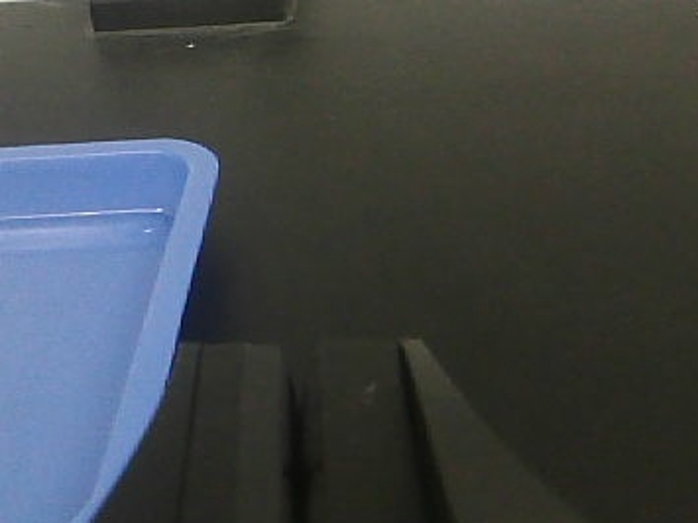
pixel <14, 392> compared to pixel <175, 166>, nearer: pixel <14, 392>
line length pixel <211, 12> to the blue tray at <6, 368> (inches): 15
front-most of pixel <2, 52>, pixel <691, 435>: pixel <691, 435>
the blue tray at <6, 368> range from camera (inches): 15
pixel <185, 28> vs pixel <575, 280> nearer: pixel <575, 280>
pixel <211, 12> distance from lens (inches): 27
